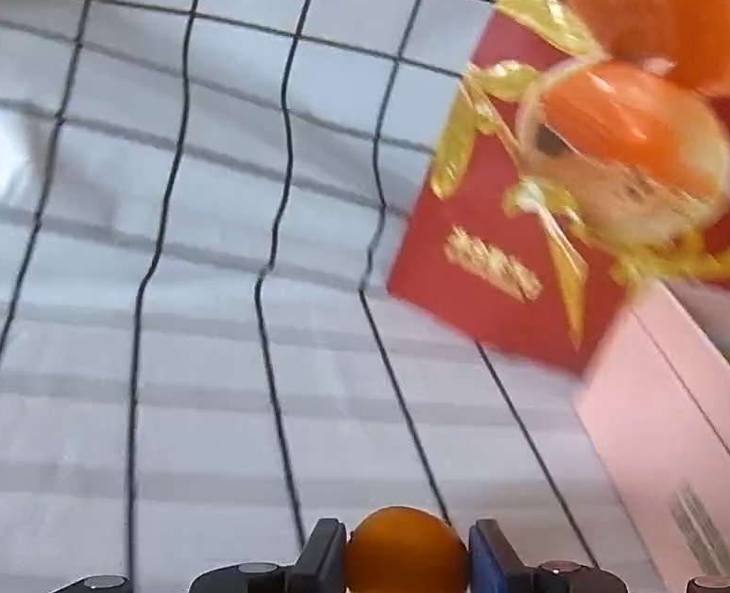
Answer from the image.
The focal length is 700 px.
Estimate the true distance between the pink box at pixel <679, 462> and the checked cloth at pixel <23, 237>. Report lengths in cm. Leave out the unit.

23.6

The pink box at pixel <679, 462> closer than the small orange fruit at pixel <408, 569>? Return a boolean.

False

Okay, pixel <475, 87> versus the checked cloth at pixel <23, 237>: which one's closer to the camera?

checked cloth at pixel <23, 237>

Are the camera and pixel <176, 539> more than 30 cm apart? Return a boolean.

False

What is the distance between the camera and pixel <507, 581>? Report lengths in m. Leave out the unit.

0.104

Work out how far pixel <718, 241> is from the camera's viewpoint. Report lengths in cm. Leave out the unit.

25.6

